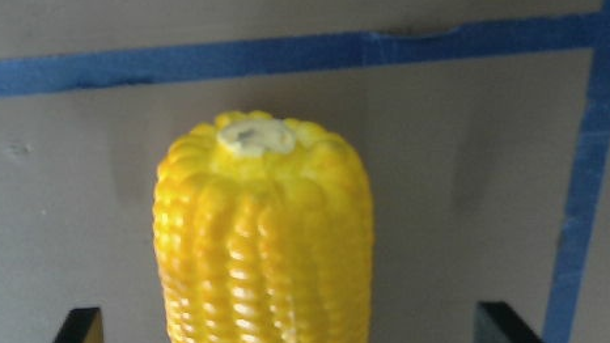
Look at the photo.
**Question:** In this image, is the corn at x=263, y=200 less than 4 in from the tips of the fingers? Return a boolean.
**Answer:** true

